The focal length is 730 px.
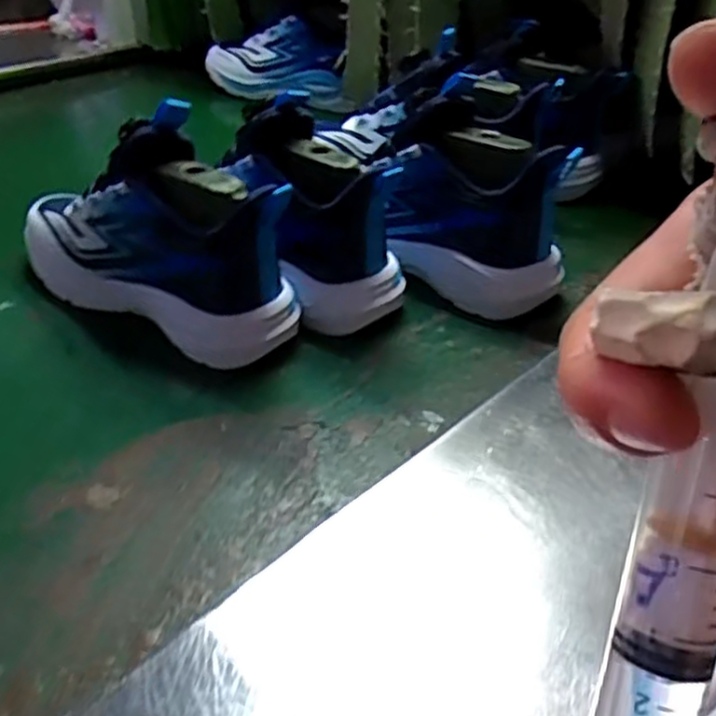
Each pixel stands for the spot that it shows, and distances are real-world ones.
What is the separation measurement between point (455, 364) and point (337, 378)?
7.6 cm

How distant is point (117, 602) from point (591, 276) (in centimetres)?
39.9

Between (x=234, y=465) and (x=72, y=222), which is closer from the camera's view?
(x=234, y=465)

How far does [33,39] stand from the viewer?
1.046m

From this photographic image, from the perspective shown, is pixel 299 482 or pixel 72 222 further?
pixel 72 222

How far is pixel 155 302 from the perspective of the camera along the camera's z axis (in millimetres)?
471

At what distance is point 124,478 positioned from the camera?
376 mm

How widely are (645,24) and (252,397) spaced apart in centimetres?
42.8

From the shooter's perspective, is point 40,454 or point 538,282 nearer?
point 40,454

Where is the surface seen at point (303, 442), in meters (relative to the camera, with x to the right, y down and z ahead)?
(-0.030, 0.046, 0.400)

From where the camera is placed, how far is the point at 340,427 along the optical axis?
41.1cm

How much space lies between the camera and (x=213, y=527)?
1.147 ft

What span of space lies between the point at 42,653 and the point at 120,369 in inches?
7.89

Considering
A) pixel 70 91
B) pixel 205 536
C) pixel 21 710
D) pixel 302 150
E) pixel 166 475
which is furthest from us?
pixel 70 91

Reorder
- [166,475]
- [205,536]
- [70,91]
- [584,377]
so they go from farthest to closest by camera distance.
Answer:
[70,91] → [166,475] → [205,536] → [584,377]

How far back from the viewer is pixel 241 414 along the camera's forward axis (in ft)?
1.383

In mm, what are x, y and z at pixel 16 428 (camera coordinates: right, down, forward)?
(-190, 39, 406)

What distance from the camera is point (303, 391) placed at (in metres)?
0.440

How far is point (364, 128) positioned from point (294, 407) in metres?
0.320

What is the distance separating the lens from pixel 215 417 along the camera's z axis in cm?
42.0

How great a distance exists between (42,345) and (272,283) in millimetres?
157

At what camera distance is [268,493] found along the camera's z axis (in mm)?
368

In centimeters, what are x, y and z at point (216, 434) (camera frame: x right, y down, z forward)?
(-7.9, 4.3, 40.8)
